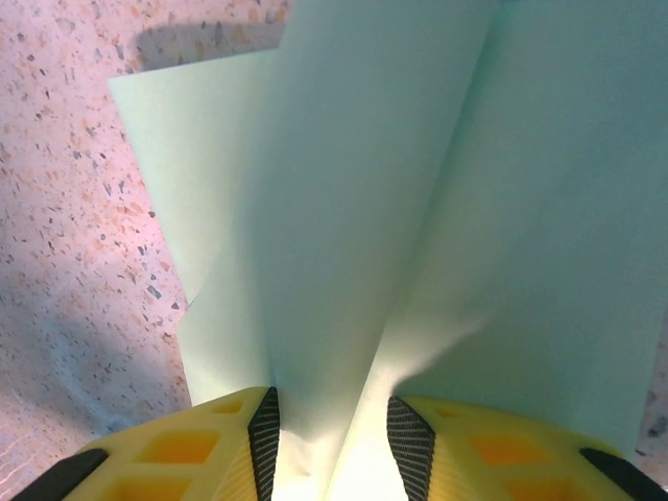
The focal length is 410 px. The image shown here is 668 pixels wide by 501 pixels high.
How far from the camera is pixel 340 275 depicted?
79 mm

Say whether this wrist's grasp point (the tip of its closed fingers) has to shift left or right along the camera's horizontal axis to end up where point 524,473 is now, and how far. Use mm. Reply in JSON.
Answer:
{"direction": "right", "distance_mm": 25}

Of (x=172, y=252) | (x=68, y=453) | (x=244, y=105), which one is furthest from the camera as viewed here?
(x=68, y=453)

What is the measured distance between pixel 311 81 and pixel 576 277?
5.1cm

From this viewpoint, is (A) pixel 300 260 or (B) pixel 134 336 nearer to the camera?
(A) pixel 300 260

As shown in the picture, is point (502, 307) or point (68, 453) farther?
point (68, 453)

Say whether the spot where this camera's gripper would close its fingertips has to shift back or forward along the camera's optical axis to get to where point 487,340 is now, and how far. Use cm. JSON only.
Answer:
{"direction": "back", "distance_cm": 2.0}

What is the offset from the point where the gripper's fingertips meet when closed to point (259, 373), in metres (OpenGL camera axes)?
(-0.021, 0.004, -0.011)

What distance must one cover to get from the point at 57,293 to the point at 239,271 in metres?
0.090

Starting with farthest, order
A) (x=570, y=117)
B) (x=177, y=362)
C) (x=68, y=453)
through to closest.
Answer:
(x=68, y=453) > (x=177, y=362) > (x=570, y=117)

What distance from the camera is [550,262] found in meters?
0.062

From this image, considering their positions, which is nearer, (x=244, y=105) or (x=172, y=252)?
(x=244, y=105)

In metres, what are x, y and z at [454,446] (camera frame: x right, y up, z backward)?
(0.019, -0.030, -0.064)

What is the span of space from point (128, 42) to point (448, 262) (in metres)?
0.075

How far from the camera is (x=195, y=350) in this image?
115mm

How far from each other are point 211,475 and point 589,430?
64 millimetres

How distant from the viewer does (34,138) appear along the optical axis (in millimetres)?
108

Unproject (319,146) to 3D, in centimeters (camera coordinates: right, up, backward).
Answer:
(-0.3, 1.8, -7.0)

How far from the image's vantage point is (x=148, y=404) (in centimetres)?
14.5

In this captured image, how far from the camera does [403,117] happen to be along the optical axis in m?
0.062

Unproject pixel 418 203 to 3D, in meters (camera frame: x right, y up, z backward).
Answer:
(0.013, 0.008, -0.067)

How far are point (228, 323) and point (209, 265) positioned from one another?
0.62 inches

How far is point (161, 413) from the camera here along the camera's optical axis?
0.144m

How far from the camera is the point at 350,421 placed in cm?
9.7

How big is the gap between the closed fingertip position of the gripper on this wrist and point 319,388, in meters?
0.006

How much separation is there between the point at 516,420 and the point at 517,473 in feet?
0.053

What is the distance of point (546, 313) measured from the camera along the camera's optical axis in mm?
66
